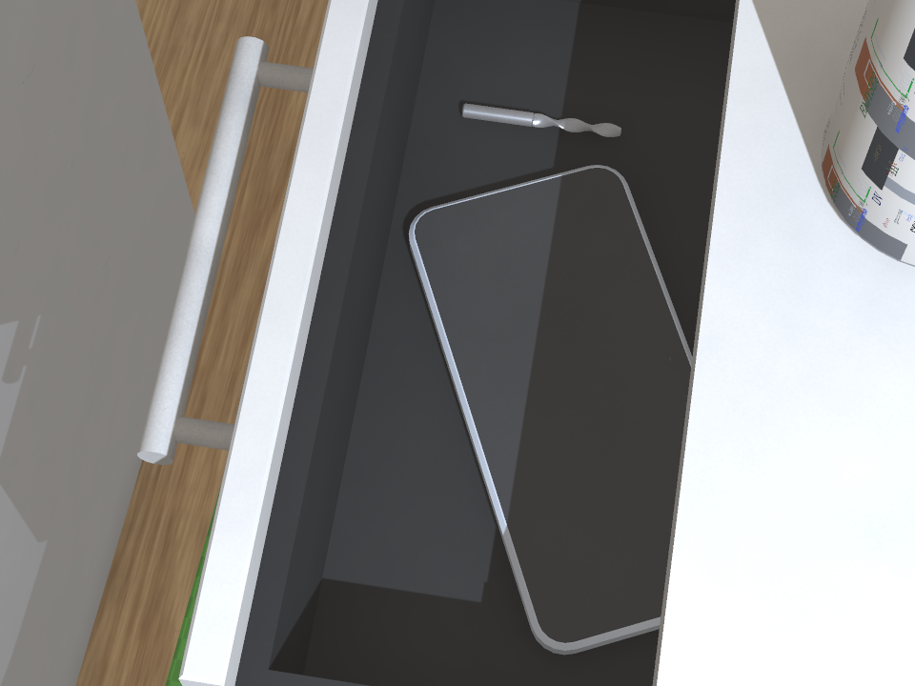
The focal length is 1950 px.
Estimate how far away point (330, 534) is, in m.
0.62
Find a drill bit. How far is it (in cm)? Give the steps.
Pixel: (537, 120)
Edges: (462, 110), (621, 131)
Size in the image = sqrt((621 - 462)**2 + (131 - 110)**2) = 160 px
Actual size ~ 5.5 cm
Depth = focal length * actual size / size in the image = 1950 * 5.5 / 160 = 67.0 cm
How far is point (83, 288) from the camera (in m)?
1.74
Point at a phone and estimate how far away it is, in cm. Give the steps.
Pixel: (565, 392)
Edges: (513, 185), (654, 629)
Size in the image = sqrt((654 - 513)**2 + (629 - 185)**2) = 466 px
Actual size ~ 15.8 cm
Depth = focal length * actual size / size in the image = 1950 * 15.8 / 466 = 66.1 cm
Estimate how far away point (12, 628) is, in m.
1.73
